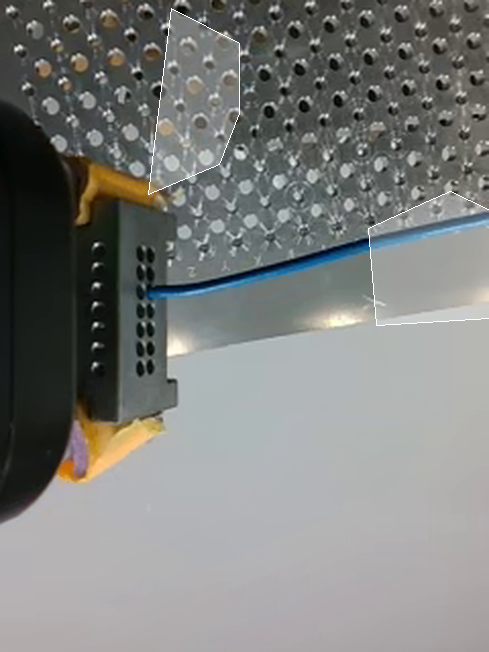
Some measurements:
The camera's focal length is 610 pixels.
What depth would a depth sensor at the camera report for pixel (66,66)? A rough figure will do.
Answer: It's 33cm away.
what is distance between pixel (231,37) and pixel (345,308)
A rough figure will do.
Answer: That's roughly 17cm.
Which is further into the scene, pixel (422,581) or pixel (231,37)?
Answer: The more distant is pixel (422,581).
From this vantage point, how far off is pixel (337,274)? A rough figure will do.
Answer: Around 37cm.
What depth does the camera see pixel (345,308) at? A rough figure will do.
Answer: About 37cm from the camera.
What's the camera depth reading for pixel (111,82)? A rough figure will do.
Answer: Roughly 33cm.
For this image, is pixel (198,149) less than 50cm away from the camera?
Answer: Yes
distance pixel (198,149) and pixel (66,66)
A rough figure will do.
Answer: Estimated: 8cm.
